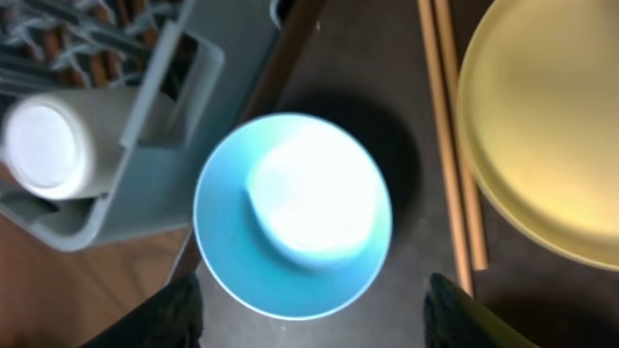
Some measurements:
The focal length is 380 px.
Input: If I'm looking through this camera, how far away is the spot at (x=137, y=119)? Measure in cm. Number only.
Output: 18.4
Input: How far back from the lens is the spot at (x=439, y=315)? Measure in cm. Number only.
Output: 8.6
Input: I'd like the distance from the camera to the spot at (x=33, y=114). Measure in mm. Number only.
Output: 194
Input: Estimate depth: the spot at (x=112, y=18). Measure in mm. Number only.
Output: 282
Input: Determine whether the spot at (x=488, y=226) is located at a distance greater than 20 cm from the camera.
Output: yes
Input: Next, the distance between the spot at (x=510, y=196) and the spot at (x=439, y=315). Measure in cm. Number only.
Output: 17.0
